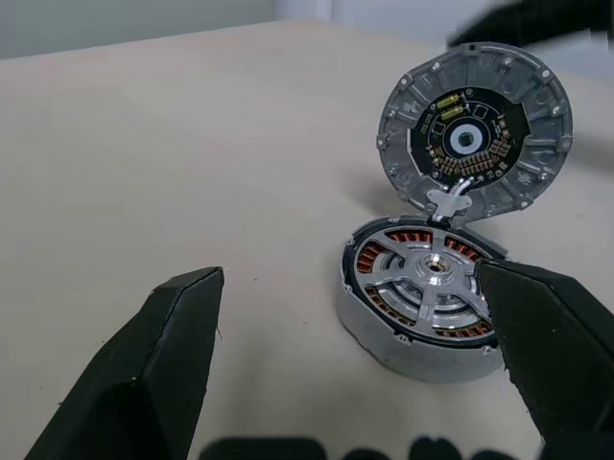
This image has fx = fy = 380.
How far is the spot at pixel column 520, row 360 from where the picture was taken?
8.3cm.
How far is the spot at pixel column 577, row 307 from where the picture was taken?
7.0cm.
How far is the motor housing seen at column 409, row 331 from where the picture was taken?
14.6cm.
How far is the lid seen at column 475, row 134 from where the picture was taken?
19.1cm.
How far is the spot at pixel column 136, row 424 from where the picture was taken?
6.1cm.
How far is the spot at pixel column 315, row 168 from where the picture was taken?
27.9cm.
